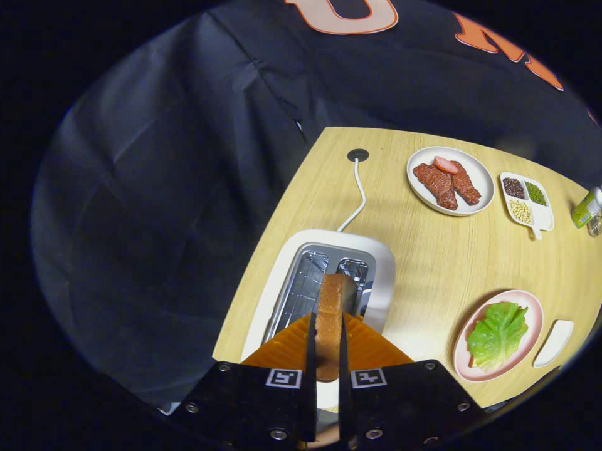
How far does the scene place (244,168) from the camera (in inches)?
30.49

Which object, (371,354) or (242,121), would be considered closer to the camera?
(371,354)

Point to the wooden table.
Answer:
(442, 262)

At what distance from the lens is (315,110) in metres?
0.716

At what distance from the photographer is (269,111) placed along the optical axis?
67.7 cm

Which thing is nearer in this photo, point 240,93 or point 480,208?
point 480,208

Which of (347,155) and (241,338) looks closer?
(241,338)

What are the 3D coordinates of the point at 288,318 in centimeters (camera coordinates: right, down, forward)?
(-1.5, 10.7, 18.8)

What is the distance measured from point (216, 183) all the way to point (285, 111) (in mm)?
415

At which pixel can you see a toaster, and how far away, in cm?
(385, 262), 17.8 cm

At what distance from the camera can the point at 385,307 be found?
6.15 inches

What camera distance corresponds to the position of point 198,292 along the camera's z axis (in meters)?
0.647

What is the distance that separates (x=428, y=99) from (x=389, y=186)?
15.17 inches

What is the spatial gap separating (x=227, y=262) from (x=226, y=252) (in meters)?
0.045

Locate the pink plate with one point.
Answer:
[533,312]

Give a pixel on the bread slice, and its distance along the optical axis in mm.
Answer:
(330,312), 120 mm

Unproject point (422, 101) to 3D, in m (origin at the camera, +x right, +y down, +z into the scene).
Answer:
(0.347, -0.442, 0.430)

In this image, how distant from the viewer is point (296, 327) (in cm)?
11.8

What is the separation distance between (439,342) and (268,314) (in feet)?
0.896

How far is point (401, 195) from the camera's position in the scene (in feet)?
1.264

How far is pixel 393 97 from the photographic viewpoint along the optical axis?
481mm
